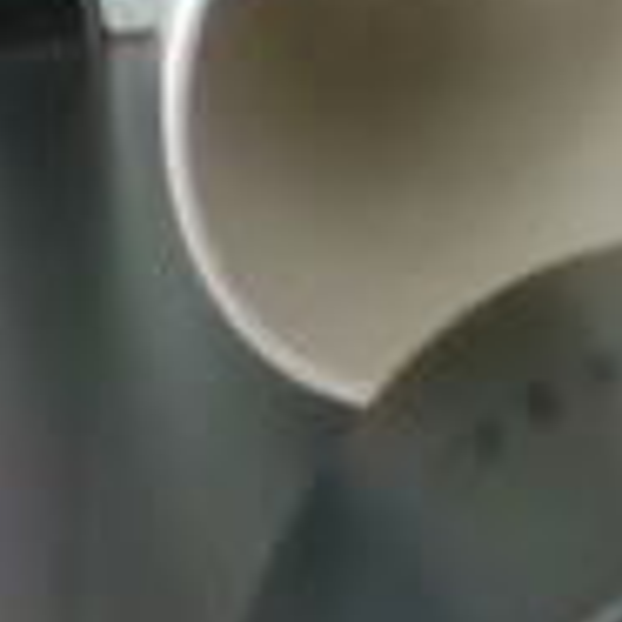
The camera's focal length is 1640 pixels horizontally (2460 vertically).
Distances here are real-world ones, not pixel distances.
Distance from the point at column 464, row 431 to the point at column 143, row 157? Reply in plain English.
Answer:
My estimate is 204 mm.
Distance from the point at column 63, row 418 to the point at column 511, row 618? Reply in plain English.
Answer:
My estimate is 199 mm.
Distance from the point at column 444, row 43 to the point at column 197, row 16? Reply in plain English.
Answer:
My estimate is 97 mm.
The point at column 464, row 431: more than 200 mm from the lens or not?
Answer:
nope
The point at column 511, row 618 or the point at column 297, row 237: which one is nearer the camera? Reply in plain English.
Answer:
Looks like the point at column 511, row 618.
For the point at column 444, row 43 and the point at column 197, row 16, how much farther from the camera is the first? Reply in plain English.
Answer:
Roughly 86 mm farther from the camera.
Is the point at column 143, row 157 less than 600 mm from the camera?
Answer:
yep
